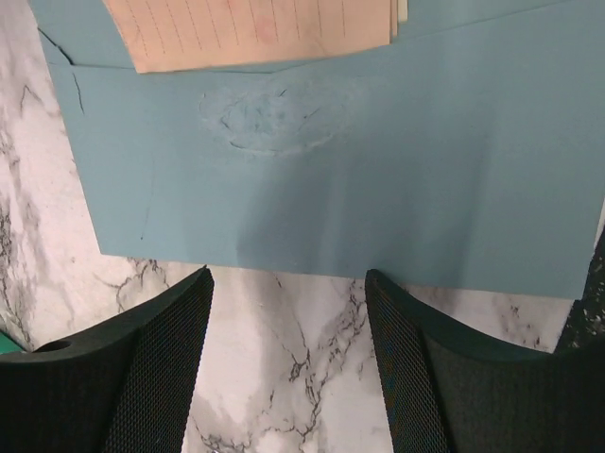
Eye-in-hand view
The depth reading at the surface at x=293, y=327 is 6.9 inches.
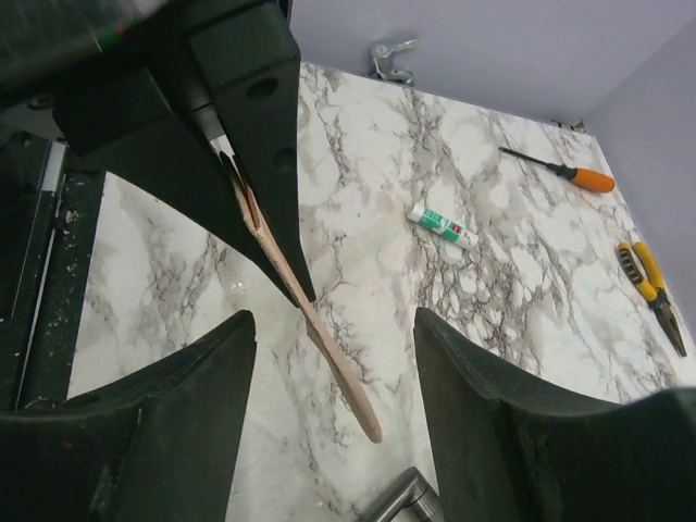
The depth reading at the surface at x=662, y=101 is 24.7 inches.
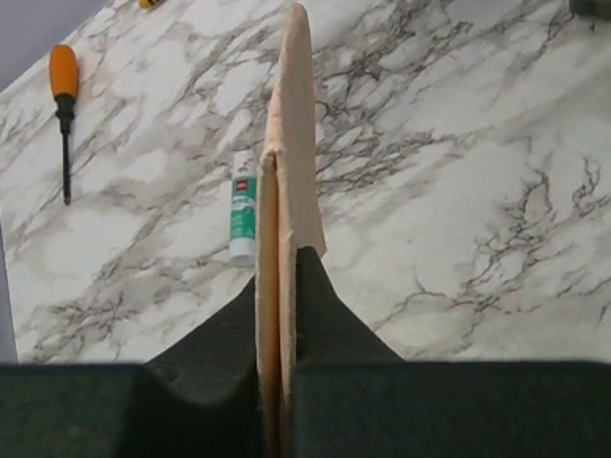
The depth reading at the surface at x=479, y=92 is 15.3 inches.
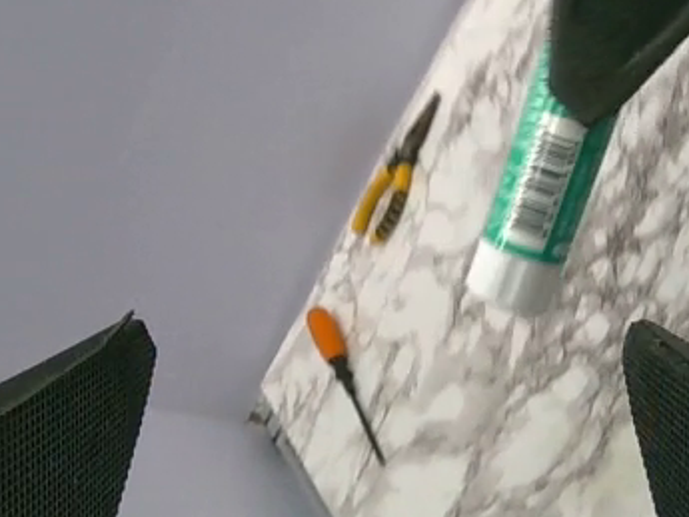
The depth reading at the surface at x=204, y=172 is 30.1 inches.
